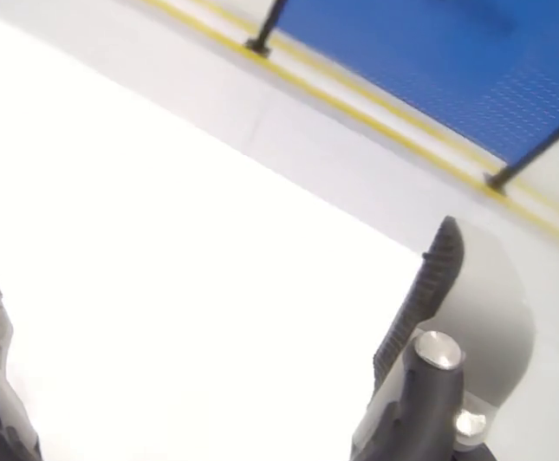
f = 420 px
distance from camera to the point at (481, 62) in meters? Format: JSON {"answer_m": 2.0}
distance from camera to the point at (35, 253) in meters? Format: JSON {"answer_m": 0.3}
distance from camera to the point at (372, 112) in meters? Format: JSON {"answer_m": 2.2}
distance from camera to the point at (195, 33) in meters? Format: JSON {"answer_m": 1.9}
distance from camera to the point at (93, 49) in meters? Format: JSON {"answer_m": 1.5}
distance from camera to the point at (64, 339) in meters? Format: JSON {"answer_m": 0.3}
